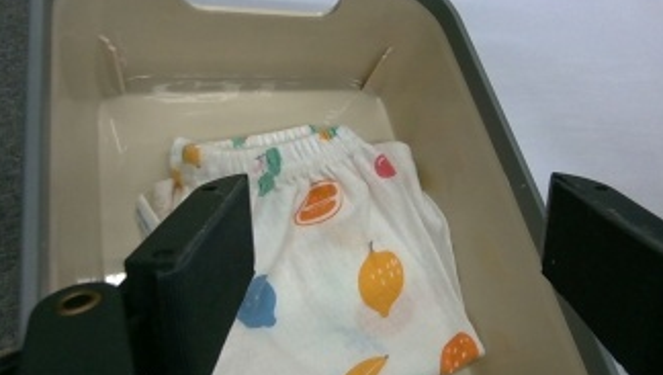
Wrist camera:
Prompt: How much distance separates the camera from the surface at (443, 322) (metres)?
Response: about 0.240m

Prompt: What depth does the camera see the surface at (136, 158) at (metres)?
Response: about 0.244m

Prompt: Depth of the folded fruit-print garment located at (340, 273) from the viewer (metres)?
Response: about 0.238m

